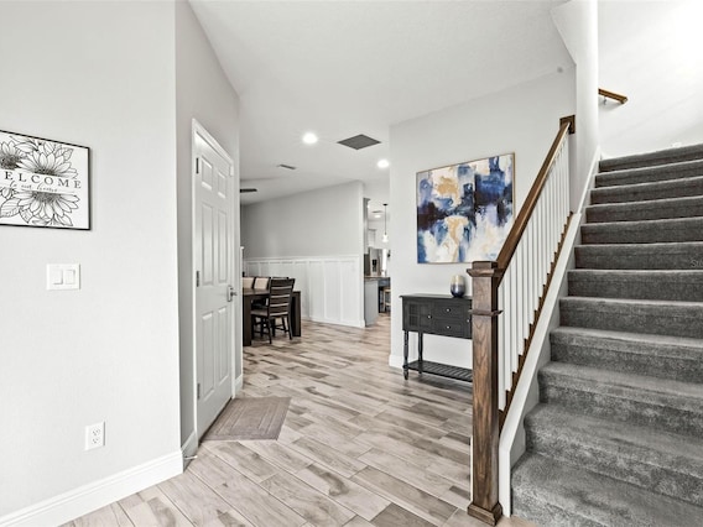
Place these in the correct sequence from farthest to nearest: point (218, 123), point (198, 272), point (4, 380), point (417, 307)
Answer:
point (417, 307) > point (218, 123) > point (198, 272) > point (4, 380)

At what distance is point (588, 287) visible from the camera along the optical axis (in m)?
2.67

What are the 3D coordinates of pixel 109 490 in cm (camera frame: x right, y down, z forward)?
(-123, 115, 184)

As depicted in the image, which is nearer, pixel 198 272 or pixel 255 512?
pixel 255 512

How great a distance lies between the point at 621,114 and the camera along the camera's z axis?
456cm

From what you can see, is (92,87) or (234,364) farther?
(234,364)

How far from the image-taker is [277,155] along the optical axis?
553cm

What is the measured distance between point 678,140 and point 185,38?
17.1 ft

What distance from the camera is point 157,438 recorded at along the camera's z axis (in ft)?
6.67

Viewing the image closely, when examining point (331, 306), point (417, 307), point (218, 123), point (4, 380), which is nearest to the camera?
point (4, 380)

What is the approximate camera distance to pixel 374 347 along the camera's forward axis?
5468 millimetres

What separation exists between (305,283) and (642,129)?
20.1 ft

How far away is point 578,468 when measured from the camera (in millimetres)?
1809

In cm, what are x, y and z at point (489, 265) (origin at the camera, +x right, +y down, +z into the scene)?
(63, 1, 173)

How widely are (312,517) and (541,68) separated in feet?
12.1

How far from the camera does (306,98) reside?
145 inches

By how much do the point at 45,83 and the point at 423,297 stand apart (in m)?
3.23

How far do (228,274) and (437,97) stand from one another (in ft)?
8.68

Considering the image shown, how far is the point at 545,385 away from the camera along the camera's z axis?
215 cm

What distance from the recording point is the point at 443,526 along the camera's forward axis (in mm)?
1686

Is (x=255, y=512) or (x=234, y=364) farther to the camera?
(x=234, y=364)

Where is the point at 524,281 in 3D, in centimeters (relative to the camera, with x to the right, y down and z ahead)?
(98, 10, 216)

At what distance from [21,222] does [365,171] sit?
5398mm
